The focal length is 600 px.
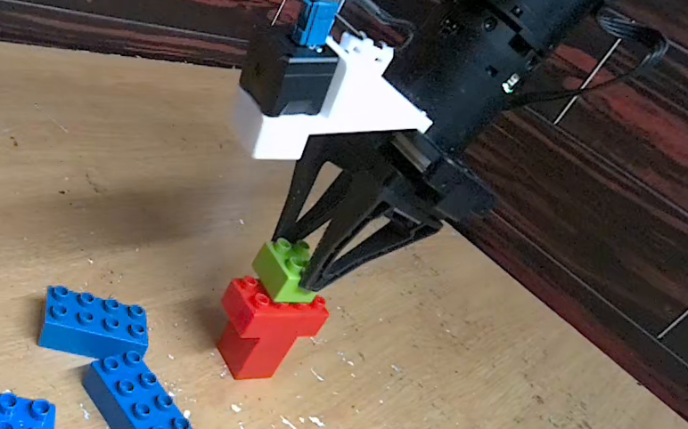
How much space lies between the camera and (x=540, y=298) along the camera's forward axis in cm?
82.7

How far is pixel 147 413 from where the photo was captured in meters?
0.286

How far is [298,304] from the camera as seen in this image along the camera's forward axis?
1.200 feet

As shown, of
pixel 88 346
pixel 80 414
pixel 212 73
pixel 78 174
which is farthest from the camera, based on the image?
pixel 212 73

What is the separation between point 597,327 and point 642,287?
0.060 m

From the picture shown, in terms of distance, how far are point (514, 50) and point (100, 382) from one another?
24.8 cm

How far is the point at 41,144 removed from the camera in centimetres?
46.7

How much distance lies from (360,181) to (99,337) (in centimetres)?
16.0

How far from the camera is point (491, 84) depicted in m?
0.326

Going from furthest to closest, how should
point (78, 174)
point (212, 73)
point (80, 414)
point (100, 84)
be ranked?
point (212, 73) > point (100, 84) > point (78, 174) > point (80, 414)

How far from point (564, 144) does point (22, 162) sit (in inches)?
24.04

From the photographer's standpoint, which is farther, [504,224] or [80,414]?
[504,224]

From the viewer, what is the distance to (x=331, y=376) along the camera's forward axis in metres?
0.445

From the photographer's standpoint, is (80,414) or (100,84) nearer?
(80,414)

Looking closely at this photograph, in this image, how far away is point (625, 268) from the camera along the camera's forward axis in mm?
784

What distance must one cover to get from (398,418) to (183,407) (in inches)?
7.01

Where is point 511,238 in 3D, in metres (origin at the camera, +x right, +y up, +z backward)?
(0.190, -0.036, -0.844)

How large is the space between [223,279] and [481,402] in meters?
0.236

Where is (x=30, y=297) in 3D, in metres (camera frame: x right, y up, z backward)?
(-0.188, -0.045, -0.329)

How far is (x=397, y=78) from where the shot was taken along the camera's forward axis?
1.082 feet

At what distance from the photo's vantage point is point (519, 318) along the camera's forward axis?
725mm

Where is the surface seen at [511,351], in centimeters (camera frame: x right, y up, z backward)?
(15.3, -13.0, -65.0)

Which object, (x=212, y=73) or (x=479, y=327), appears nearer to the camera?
(x=479, y=327)
